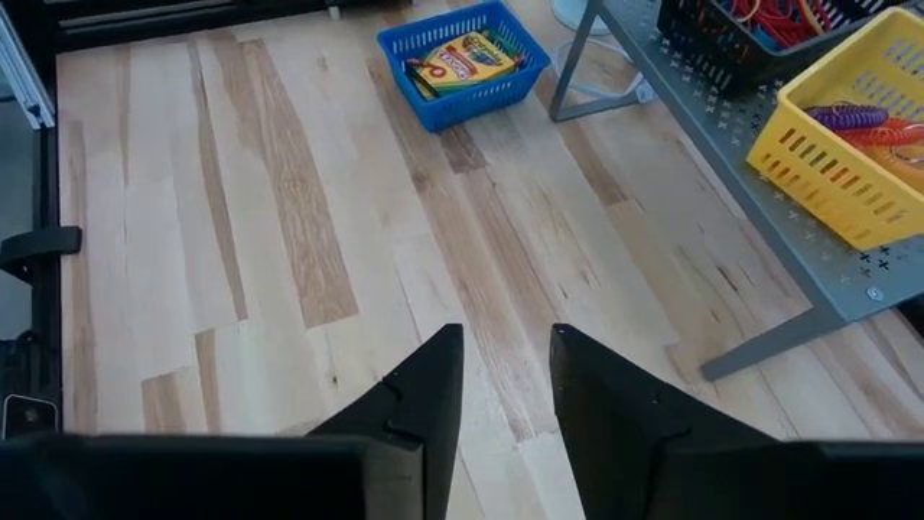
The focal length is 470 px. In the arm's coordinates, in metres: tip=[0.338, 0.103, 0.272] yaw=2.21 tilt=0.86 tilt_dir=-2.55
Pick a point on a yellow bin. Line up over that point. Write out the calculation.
Yellow bin: at (868, 72)
Where the gripper would land: (455, 465)
Offset right in the picture ≈ 0.289 m
Offset up in the picture ≈ 0.248 m
Picture right, in the arm's axes = (cos(yaw), sin(yaw)) = (cos(2.21), sin(2.21)) = (-0.597, 0.803)
Picture up, in the arm's axes = (-sin(yaw), cos(yaw)) = (-0.803, -0.597)
Move = offset right · picture right + offset up · picture up = 0.289 · (-0.597, 0.803) + 0.248 · (-0.803, -0.597) = (-0.372, 0.084) m
New position = tip + move = (0.338, 0.103) + (-0.372, 0.084) = (-0.034, 0.187) m
Length of the move = √((-0.372)² + 0.084²) = 0.381 m
Lined up already (within 0.02 m)? 0.381 ≥ 0.02, so no
